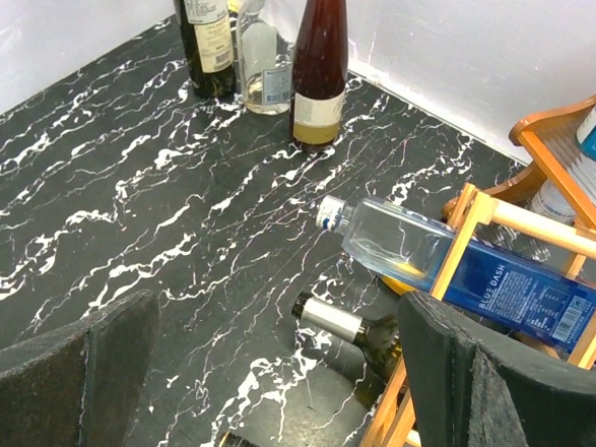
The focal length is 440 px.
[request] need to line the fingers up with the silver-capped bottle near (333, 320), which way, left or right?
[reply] Right
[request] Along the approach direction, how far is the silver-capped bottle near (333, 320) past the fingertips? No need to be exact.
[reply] Roughly 14cm
